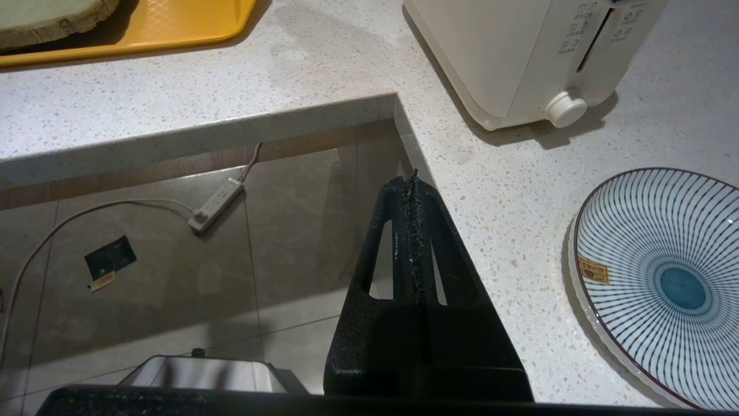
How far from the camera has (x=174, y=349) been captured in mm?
1034

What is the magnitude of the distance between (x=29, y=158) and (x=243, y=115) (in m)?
0.18

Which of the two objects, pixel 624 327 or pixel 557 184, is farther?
pixel 557 184

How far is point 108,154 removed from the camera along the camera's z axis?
33.8cm

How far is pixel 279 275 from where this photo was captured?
3.813ft

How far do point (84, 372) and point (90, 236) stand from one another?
431 mm

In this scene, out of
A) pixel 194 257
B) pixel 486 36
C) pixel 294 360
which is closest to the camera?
pixel 486 36

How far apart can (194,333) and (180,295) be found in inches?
5.00

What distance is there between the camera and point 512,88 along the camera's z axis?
27.6 cm

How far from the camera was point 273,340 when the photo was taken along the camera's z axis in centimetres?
106.4

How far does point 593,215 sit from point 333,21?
0.33m

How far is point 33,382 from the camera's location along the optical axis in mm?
984

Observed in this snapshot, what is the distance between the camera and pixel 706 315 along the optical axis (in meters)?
0.26

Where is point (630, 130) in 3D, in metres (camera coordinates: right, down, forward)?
(0.251, -0.077, 0.360)

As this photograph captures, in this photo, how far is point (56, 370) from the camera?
3.280ft

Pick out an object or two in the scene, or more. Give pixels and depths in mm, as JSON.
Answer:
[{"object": "power strip", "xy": [216, 204], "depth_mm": 1244}, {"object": "striped plate", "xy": [670, 283], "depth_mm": 276}]

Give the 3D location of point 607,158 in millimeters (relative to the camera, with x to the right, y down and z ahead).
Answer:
(216, -46, 340)

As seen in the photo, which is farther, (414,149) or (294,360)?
(294,360)
